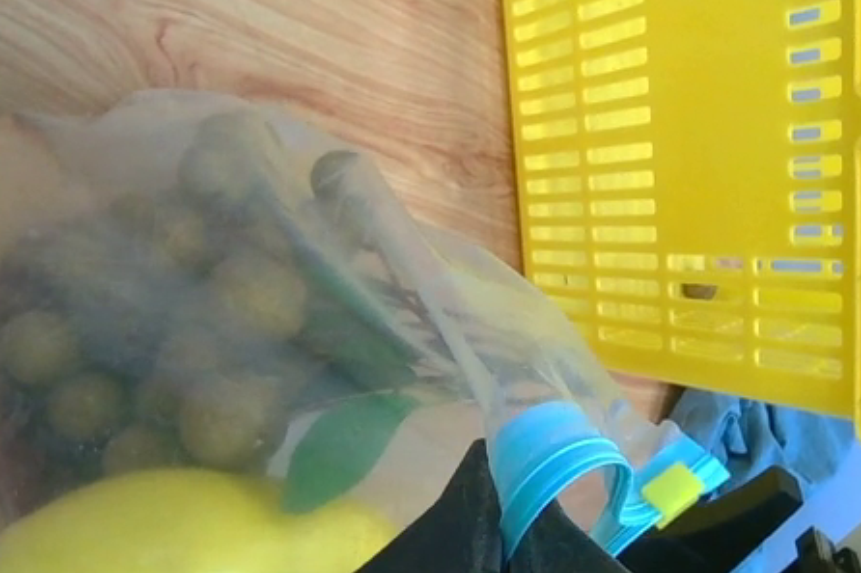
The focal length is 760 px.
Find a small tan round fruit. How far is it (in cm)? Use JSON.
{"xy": [39, 348], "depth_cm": 25.7}
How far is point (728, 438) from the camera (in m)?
0.632
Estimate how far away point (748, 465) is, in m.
0.632
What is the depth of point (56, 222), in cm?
26.9
